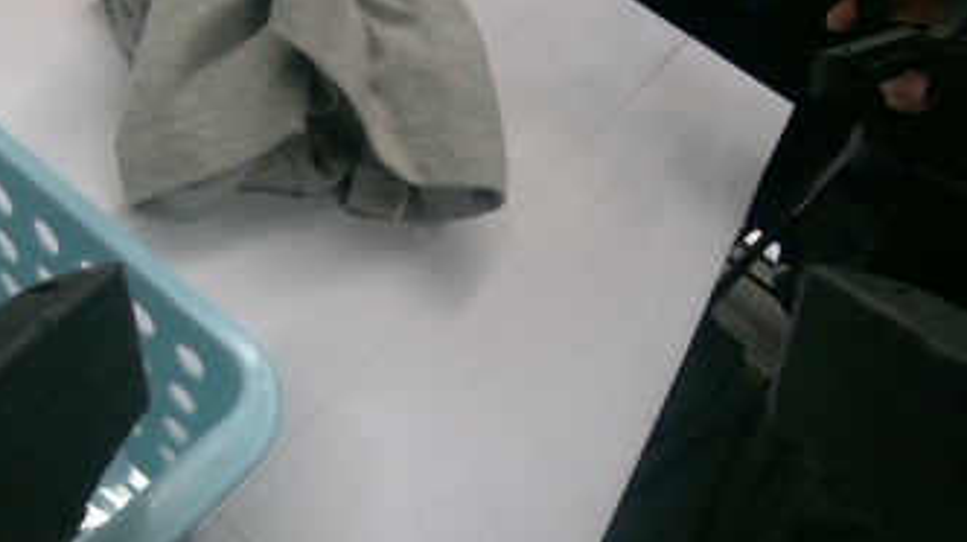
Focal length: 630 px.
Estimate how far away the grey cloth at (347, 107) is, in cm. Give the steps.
Actual size ≈ 13.9 cm
Edges: (126, 107), (496, 107)
Size in the image = 496 - 126 = 370 px
Distance = focal length * actual size / size in the image = 630 * 13.9 / 370 = 23.7 cm
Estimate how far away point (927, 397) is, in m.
0.067
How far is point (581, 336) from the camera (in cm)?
28.7
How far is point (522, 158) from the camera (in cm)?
35.0
